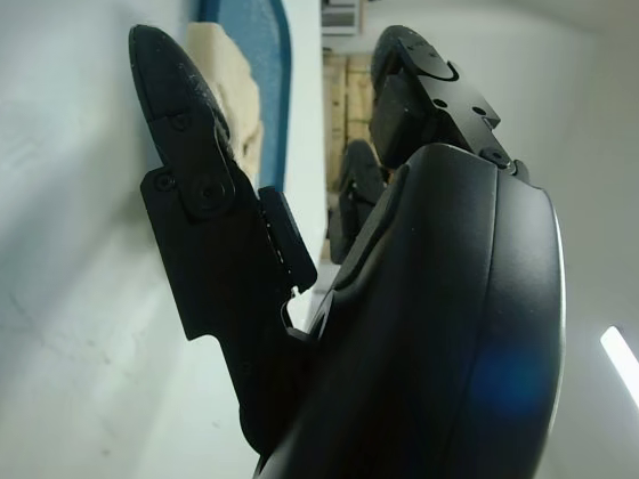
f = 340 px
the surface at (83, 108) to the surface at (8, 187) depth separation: 22 millimeters.
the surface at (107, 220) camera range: 134 millimeters.
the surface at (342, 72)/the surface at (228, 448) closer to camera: The surface at (228, 448).
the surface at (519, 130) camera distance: 3458 millimeters.
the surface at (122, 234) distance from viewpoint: 143 millimeters.
